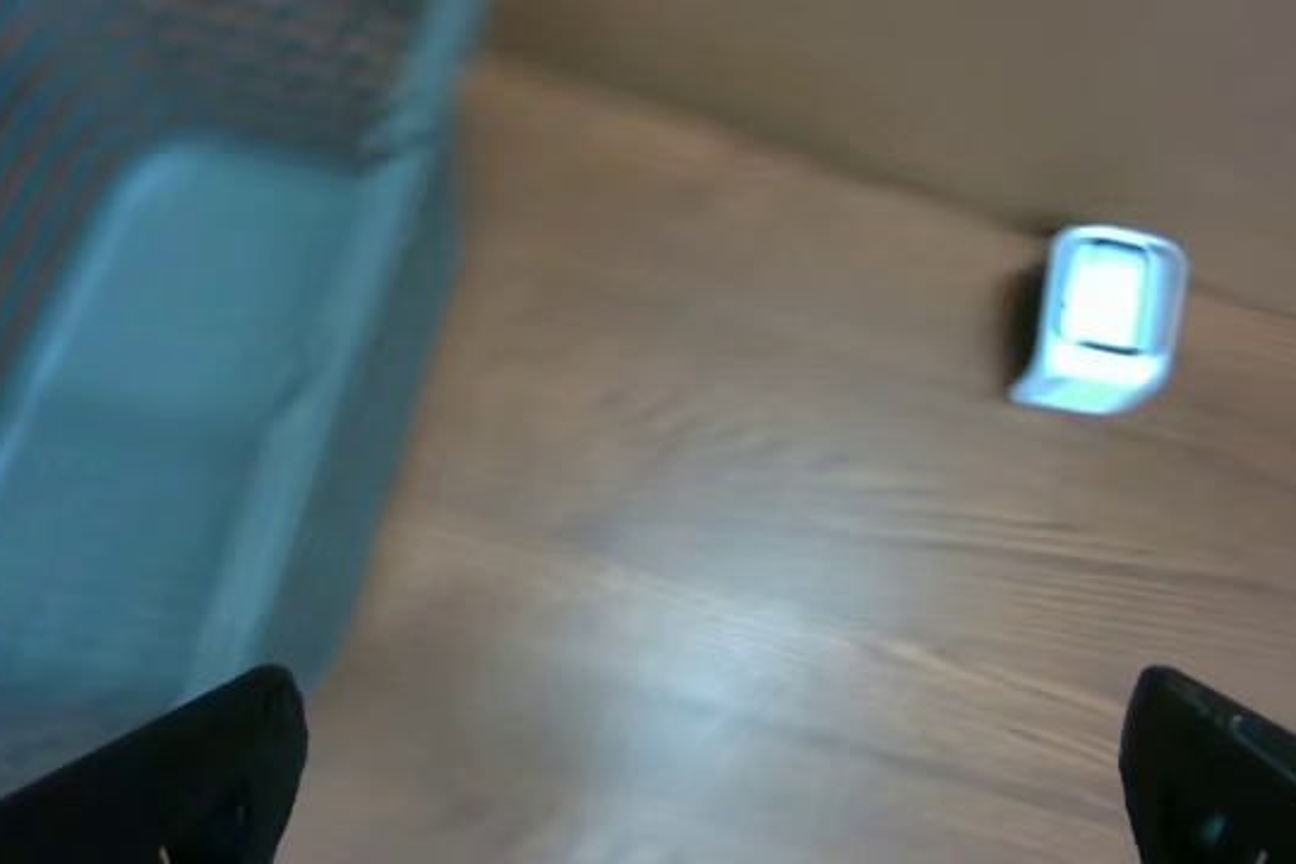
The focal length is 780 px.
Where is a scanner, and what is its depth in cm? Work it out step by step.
Position in the image: (1098, 318)
Edge pixels: (1081, 410), (1130, 230)
Size in the image = √((1130 − 1081)² + (410 − 230)²) = 187 px
True size ≈ 14.0 cm
Distance from the camera = focal length × true size ÷ size in the image = 780 × 14.0 ÷ 187 = 58.4 cm
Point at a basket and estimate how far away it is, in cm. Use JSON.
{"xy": [145, 409], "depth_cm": 50.4}
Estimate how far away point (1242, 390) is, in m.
0.670
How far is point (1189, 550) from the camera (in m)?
0.611
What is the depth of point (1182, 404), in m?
0.655
